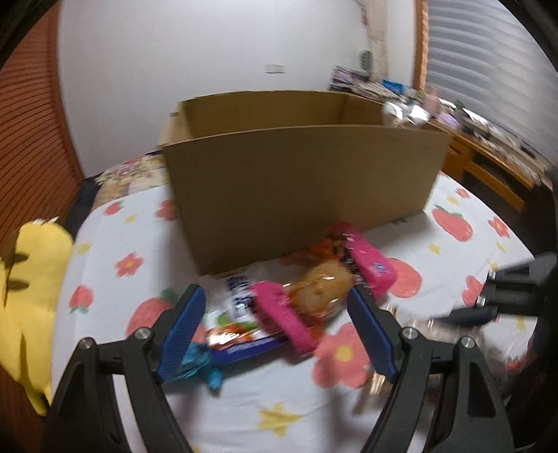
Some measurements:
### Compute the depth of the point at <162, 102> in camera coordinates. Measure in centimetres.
Depth: 144.0 centimetres.

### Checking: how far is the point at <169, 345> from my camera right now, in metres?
About 0.068 metres from the camera.

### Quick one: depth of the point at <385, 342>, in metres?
That's 0.068 metres.

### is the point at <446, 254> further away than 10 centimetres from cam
Yes

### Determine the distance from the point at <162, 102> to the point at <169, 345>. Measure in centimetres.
Close to 197.6 centimetres.

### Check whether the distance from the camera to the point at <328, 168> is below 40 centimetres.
Yes

